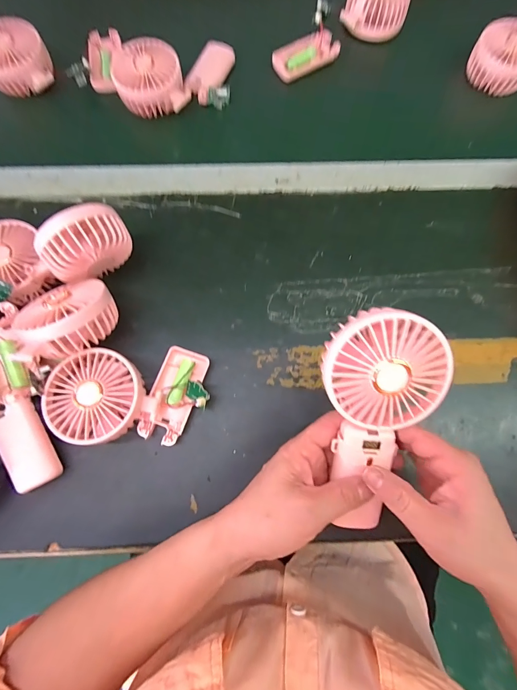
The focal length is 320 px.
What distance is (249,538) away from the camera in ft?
0.771

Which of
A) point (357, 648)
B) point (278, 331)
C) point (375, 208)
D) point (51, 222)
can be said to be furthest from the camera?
point (375, 208)

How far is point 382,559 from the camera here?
1.434 feet

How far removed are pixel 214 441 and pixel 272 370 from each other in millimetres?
96

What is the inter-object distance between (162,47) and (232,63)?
9.6cm

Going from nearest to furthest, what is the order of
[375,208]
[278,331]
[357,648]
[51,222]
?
[357,648] → [51,222] → [278,331] → [375,208]

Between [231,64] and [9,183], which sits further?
[231,64]

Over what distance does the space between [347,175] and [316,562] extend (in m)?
0.481

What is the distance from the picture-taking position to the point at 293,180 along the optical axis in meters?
0.408

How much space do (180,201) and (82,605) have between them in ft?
1.349

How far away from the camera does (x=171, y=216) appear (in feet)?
1.303

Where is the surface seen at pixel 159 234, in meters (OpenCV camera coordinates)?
(-0.119, -0.133, 0.390)

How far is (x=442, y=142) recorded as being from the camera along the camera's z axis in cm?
51.0

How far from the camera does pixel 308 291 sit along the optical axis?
0.379m

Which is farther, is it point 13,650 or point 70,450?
point 70,450

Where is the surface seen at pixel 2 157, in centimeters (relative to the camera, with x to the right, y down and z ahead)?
(-35.7, -26.1, 45.1)

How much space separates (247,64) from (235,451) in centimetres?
51.1

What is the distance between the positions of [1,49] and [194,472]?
1.813 ft

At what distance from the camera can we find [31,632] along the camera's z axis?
0.825 feet

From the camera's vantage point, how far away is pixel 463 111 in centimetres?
48.9

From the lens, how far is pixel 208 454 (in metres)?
0.331

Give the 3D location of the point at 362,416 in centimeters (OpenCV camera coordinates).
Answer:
(7.7, 5.3, 24.0)
